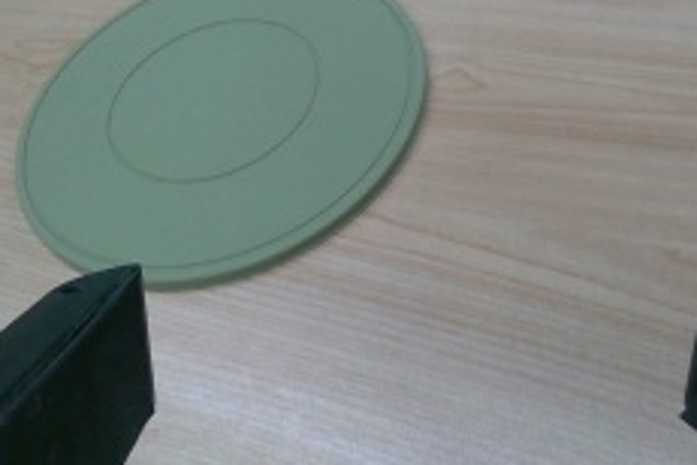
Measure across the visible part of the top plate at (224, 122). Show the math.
Real span: about 15.9 cm
Opposite edges: (32, 219), (415, 27)
Span in the image = sqrt((415 - 32)^2 + (219 - 27)^2) = 428 px
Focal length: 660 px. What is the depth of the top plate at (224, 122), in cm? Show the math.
Distance from the camera = focal length * real span / span in the image = 660 * 15.9 / 428 = 24.5 cm
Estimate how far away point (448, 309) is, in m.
0.190
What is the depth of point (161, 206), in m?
0.229
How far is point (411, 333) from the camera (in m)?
0.188
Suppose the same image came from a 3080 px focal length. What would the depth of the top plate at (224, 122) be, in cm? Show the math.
Distance from the camera = focal length * real span / span in the image = 3080 * 15.9 / 428 = 114.4 cm
